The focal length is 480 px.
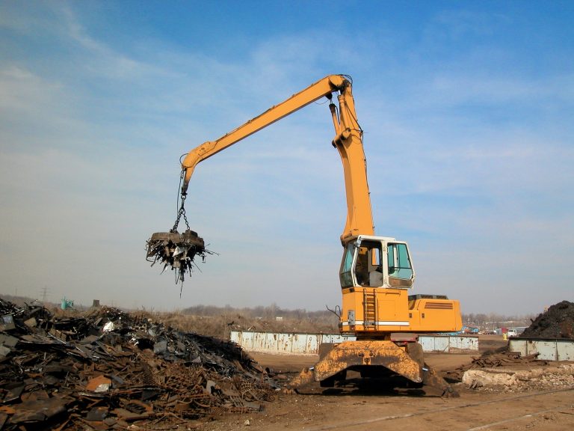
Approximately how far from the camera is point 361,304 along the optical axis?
1040 centimetres

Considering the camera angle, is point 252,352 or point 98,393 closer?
point 98,393

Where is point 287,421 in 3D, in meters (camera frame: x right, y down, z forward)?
(0.01, 3.56, 8.27)

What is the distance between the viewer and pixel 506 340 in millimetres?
48812

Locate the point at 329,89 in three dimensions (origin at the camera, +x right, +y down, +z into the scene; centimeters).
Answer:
(108, -324, 1230)

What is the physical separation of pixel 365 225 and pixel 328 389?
13.7 ft

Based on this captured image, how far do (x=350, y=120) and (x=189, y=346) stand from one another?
713 cm

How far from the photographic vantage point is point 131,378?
9117 millimetres

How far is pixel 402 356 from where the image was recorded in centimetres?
1010

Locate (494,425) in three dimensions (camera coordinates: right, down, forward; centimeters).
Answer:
(329, 333, 760)

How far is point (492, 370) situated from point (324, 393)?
15.8 feet

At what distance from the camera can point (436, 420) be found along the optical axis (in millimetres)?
8070

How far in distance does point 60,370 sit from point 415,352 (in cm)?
725

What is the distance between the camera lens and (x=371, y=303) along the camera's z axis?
10500 mm

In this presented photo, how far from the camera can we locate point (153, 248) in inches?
399

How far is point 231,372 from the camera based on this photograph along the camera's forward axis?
1205 cm

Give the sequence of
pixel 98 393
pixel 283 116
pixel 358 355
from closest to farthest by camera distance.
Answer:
1. pixel 98 393
2. pixel 358 355
3. pixel 283 116

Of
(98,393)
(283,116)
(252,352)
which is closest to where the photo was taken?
(98,393)

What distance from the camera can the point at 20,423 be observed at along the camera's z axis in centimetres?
679

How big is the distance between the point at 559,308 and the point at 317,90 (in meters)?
14.7

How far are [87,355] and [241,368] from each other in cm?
482

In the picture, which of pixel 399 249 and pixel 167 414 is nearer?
pixel 167 414

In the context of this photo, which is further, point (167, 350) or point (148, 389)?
point (167, 350)
